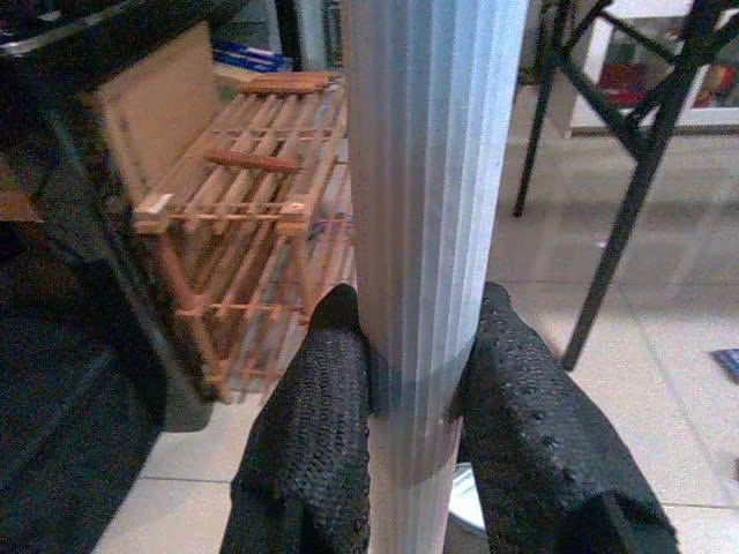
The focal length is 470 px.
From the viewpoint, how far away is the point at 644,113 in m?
0.74

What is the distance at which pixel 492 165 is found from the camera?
0.06 metres

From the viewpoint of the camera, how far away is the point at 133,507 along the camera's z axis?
2.663 feet

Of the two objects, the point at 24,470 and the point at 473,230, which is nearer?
the point at 473,230

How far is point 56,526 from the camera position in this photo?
670mm

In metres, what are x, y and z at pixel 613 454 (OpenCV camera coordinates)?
(0.029, 0.022, 0.057)

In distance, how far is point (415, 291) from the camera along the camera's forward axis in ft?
0.23

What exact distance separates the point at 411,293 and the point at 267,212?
0.62 meters

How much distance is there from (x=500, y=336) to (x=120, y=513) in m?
0.95

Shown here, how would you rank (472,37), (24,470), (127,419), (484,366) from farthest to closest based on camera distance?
1. (127,419)
2. (24,470)
3. (484,366)
4. (472,37)

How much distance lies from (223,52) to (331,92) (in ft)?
1.18

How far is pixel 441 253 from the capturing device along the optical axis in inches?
2.58

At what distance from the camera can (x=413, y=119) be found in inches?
2.27

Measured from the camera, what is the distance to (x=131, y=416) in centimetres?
80.4

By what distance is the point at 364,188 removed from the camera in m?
0.06

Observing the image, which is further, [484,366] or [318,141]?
[318,141]

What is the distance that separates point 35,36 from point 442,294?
2.109 feet

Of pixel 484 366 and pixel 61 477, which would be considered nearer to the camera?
pixel 484 366

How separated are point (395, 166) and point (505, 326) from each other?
0.03m

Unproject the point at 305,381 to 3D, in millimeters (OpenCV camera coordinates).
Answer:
(-10, 15, 68)

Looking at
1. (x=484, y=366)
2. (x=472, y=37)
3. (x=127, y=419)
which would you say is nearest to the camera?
(x=472, y=37)

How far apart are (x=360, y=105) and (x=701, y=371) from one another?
3.862ft

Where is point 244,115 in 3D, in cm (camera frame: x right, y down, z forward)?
(-25.0, -31.2, 92.3)
